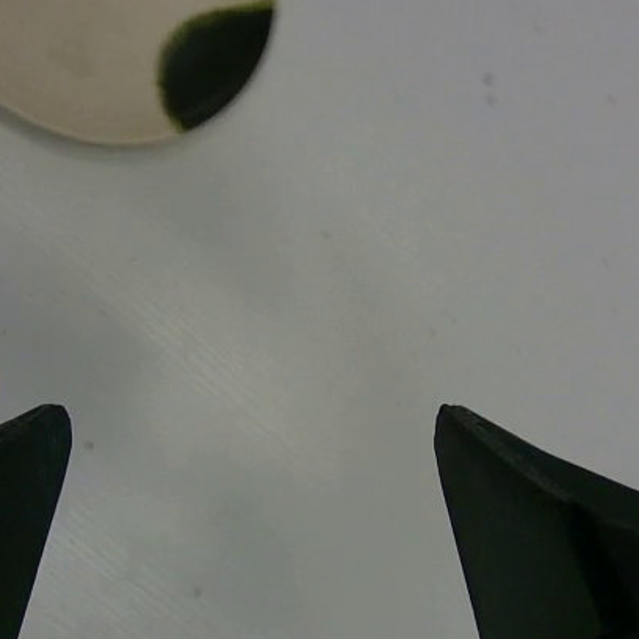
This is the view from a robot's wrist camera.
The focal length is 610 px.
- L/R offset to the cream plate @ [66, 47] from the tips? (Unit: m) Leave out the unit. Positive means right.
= -0.081
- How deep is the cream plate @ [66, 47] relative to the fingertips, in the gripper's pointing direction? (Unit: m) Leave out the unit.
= 0.177
